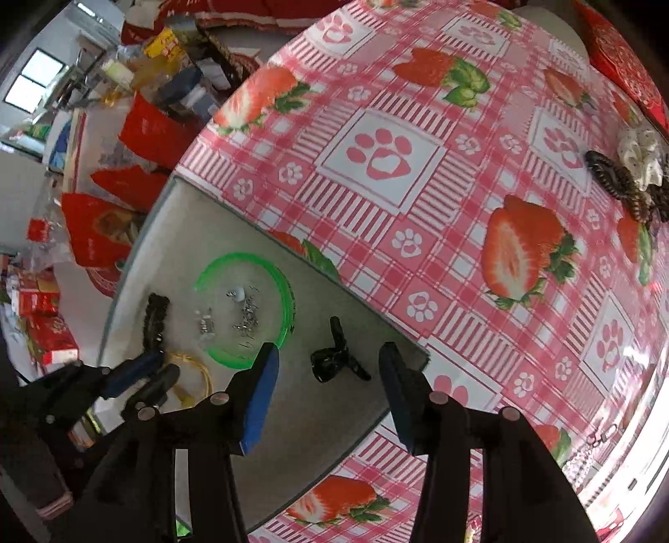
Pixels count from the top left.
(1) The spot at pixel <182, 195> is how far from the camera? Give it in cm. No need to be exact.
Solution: 17 cm
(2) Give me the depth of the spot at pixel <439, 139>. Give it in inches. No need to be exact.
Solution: 6 in
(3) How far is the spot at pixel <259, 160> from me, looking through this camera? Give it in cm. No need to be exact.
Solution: 19 cm
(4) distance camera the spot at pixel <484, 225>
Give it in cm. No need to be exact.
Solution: 15 cm
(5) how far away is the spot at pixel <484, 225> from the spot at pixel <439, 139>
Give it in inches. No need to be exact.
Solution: 3 in
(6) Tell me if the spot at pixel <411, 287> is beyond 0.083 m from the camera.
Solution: yep
